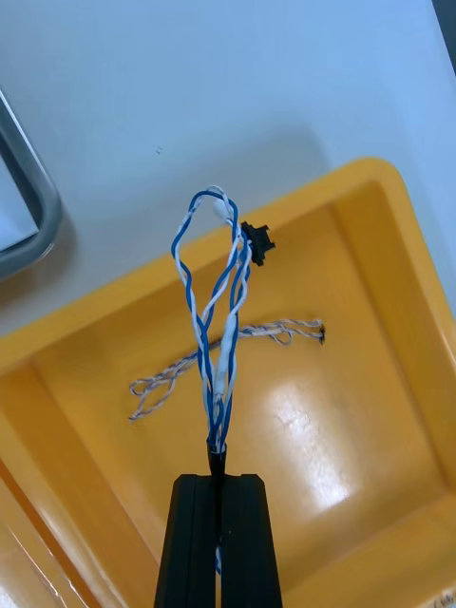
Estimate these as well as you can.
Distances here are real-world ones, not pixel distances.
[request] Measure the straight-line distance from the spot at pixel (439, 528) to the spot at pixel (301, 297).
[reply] 25.1 cm or so.
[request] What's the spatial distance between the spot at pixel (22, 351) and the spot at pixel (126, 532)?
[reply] It comes to 17.5 cm.
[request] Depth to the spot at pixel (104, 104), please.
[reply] Looks like 27.1 cm.
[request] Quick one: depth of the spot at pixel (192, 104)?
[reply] Somewhere near 28.2 cm.
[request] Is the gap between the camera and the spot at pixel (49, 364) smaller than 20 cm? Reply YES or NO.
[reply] NO
